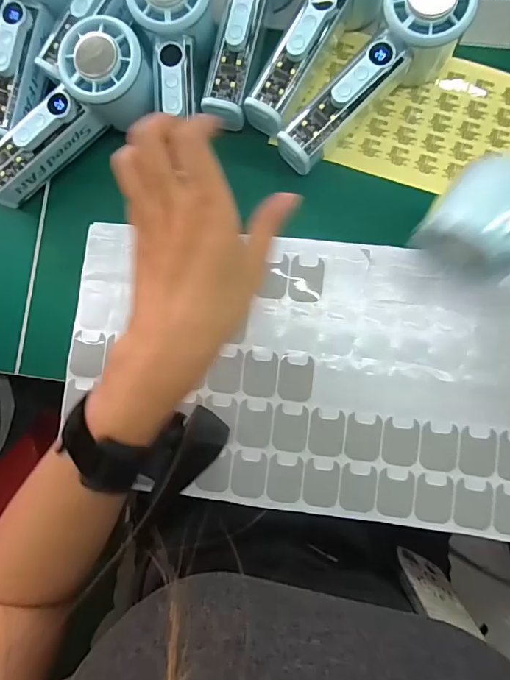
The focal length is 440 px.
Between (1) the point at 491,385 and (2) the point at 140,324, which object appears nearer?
(2) the point at 140,324

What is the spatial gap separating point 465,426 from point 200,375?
198 millimetres

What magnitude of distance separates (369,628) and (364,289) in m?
0.21

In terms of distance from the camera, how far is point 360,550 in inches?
15.11

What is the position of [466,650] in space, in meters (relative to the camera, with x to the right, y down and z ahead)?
(0.106, 0.155, 0.230)

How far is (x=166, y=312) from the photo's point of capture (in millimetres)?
233

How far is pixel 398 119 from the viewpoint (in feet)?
1.07

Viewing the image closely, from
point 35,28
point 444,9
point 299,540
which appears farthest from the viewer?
point 299,540

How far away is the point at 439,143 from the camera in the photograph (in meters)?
0.33

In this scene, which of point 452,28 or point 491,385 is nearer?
point 452,28

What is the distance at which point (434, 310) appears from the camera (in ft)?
1.06

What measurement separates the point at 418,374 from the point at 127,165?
24.2 cm

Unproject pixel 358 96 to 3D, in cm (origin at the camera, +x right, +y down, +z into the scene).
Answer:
(7.1, -16.7, 28.8)

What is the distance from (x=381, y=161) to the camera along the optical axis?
0.33 metres

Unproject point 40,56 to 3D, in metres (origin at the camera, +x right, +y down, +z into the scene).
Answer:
(-0.157, -0.208, 0.304)

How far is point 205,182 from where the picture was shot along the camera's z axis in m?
0.23

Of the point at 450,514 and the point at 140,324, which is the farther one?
the point at 450,514

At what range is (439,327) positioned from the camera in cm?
32.3

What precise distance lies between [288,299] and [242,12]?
0.20m

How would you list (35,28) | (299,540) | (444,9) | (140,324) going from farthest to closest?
(299,540), (35,28), (444,9), (140,324)

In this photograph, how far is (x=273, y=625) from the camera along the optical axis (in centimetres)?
22.6

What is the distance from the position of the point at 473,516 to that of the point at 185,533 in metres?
0.21

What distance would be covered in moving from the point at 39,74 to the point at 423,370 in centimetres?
36.6
